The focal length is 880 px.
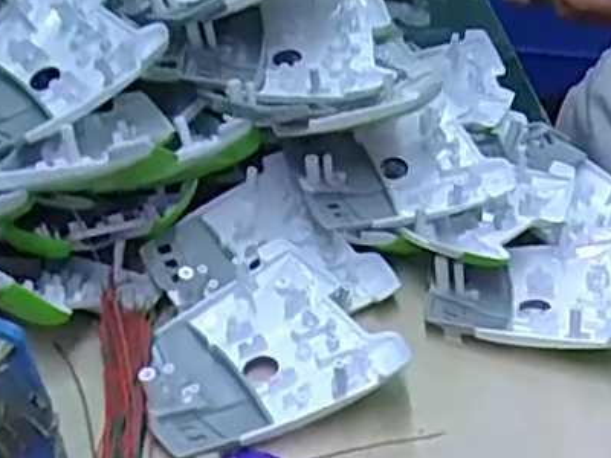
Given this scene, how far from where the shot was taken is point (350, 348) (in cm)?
38.7

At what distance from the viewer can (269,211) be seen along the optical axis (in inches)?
18.78

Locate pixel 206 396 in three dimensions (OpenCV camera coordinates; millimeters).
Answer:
(-41, 70, 372)

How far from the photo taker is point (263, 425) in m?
0.355

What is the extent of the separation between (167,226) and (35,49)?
107 millimetres

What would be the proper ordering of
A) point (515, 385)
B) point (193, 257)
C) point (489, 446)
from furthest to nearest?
point (193, 257) → point (515, 385) → point (489, 446)

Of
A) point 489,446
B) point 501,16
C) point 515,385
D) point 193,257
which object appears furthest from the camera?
point 501,16

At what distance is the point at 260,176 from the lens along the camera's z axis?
47.4cm

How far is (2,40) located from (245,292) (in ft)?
0.570

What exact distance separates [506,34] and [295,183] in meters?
0.556

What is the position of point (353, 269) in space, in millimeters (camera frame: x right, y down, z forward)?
(25, 21, 457)

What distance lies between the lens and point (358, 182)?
46.6 centimetres

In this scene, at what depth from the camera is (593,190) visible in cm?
53.8

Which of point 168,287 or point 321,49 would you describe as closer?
point 168,287

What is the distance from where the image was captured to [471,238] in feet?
1.471

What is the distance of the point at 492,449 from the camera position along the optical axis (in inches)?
14.14

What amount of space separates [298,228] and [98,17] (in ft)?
0.472

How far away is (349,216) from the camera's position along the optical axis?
1.492 ft

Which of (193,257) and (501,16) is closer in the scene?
(193,257)

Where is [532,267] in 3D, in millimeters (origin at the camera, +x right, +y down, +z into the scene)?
(121, 21, 465)

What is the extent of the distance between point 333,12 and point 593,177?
0.193 m

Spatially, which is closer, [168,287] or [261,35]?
[168,287]

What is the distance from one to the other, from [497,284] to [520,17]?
0.523m
